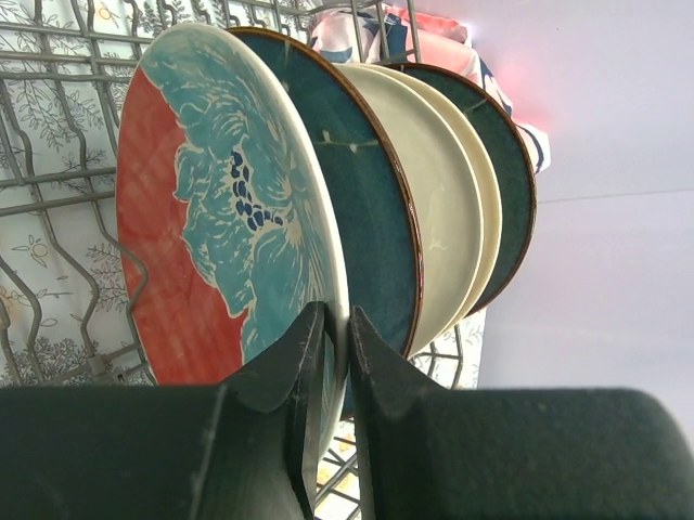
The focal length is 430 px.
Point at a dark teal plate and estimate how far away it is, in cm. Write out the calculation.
Location: (360, 165)
Edge pixels: (288, 36), (415, 325)
Size in the image = √((415 - 288)² + (325 - 36)²) = 316 px
Physical size ≈ 13.1 cm
Depth = focal length · physical size / size in the image = 430 · 13.1 / 316 = 17.8 cm
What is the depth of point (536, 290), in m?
0.756
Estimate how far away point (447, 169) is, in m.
0.252
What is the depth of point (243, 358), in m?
0.219
